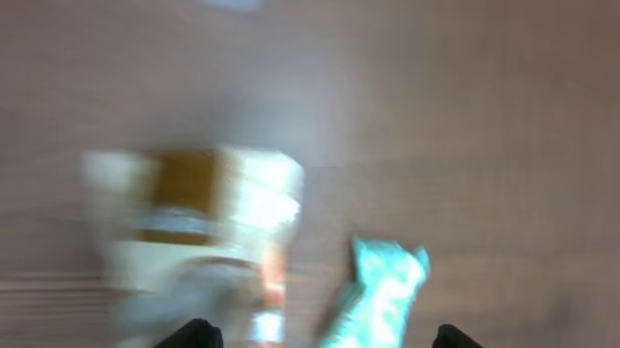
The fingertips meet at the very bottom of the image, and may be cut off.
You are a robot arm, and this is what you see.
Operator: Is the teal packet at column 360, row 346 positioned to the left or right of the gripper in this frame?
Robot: Right, judging by the image.
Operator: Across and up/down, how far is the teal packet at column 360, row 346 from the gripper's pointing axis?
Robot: It's 0.032 m to the right and 0.188 m down in the gripper's frame.
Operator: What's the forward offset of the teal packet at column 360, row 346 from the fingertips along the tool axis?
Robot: Around 0.180 m to go.
